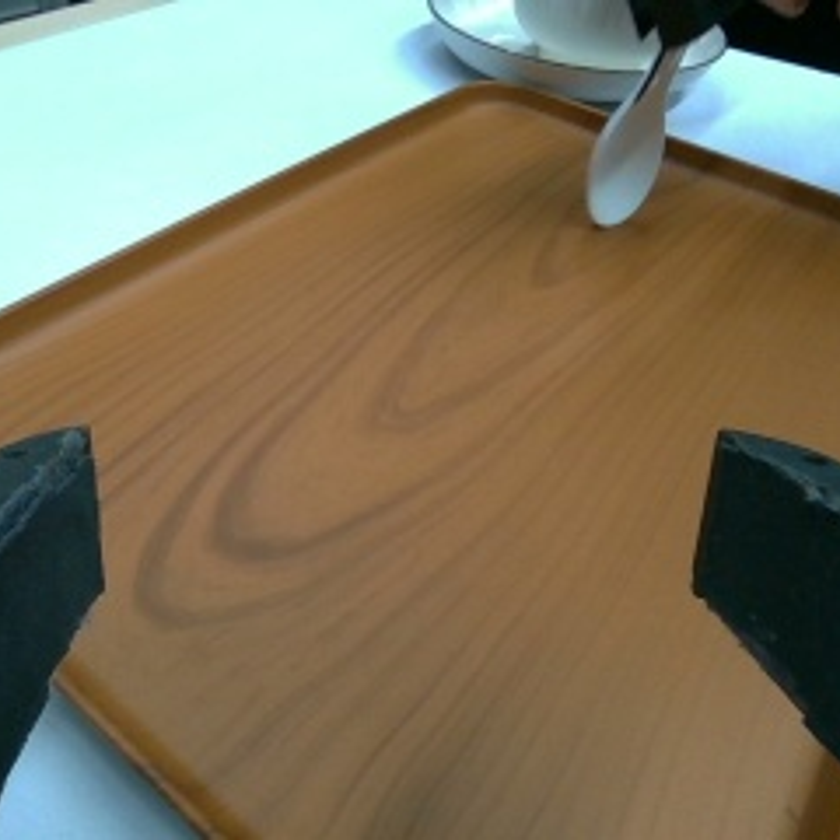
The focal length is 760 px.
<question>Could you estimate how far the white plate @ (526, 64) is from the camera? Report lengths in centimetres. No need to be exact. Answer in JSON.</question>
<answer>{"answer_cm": 42}</answer>
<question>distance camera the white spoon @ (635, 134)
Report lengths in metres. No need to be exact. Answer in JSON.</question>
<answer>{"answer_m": 0.32}</answer>
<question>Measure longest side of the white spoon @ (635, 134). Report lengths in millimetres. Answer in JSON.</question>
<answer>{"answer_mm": 62}</answer>
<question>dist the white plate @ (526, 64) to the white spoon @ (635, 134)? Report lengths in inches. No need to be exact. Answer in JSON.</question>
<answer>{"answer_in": 5}</answer>
